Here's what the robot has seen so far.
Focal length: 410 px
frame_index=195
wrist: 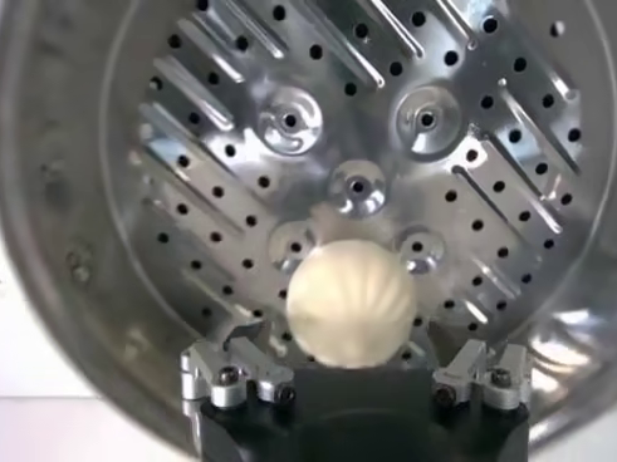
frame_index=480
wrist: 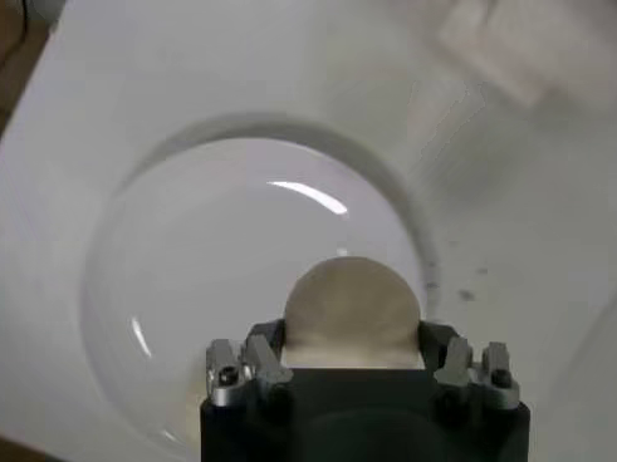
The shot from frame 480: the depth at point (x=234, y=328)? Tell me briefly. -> Close to 16 inches.
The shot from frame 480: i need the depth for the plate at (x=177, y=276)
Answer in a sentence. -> I'd say 16 inches.
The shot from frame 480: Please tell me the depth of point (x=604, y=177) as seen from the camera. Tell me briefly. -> Approximately 16 inches.
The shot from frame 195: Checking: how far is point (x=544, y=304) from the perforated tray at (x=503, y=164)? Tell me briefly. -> 4 inches
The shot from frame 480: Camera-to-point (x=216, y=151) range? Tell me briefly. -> Maybe 14 inches.
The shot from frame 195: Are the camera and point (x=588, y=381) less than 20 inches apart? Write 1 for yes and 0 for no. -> 1
